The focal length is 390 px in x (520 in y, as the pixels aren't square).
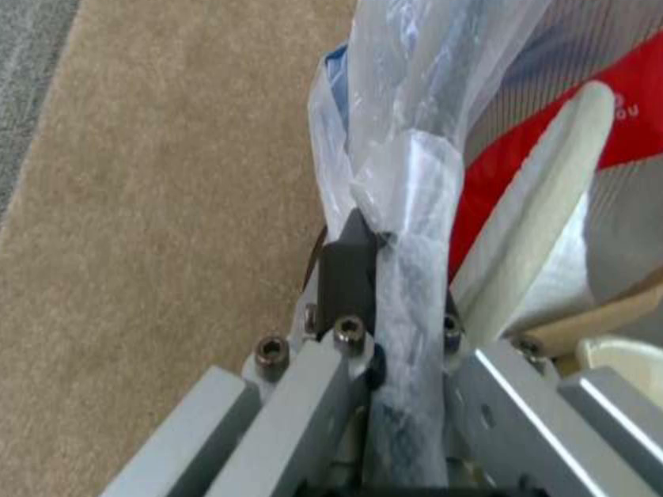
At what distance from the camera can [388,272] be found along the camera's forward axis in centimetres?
10.9

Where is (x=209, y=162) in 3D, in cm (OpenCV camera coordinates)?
(-13.8, -7.3, 43.3)

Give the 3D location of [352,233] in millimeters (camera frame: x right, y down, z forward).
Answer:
(7, -4, 126)

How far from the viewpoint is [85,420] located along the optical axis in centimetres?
35.0

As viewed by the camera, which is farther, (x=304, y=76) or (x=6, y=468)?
(x=304, y=76)

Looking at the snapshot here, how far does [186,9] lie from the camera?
1.530ft

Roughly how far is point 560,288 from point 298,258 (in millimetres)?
318

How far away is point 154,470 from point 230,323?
0.340 meters

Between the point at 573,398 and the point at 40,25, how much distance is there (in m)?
0.560

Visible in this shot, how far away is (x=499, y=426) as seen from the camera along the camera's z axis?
8.3cm

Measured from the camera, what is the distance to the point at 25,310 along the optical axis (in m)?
0.361

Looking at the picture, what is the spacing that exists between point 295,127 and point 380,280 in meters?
0.375

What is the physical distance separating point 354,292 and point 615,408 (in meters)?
0.064

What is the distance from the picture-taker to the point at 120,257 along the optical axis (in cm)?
39.0

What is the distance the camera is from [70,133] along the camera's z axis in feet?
1.334

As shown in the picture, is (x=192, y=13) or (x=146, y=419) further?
(x=192, y=13)

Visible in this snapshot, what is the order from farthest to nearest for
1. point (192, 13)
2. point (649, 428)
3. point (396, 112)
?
point (192, 13)
point (396, 112)
point (649, 428)

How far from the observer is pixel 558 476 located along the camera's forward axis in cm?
6.8

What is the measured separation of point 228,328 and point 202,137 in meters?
0.168

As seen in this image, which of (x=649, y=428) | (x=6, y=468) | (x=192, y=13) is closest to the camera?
(x=649, y=428)

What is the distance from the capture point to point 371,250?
11.7cm

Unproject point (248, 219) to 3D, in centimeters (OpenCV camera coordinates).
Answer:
(-9.3, -2.4, 42.7)

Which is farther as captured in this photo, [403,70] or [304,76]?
[304,76]
